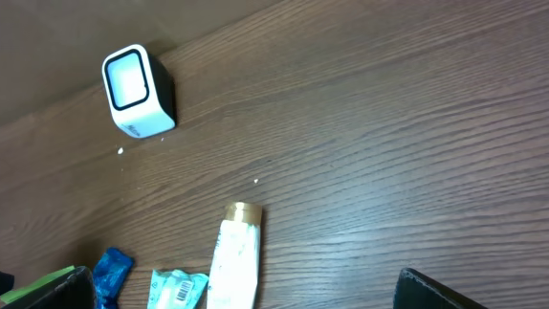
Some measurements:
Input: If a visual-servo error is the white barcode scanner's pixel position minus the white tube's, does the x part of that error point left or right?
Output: Left.
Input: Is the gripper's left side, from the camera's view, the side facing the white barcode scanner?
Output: Yes.
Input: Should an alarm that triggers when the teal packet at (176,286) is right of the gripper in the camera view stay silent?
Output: Yes.
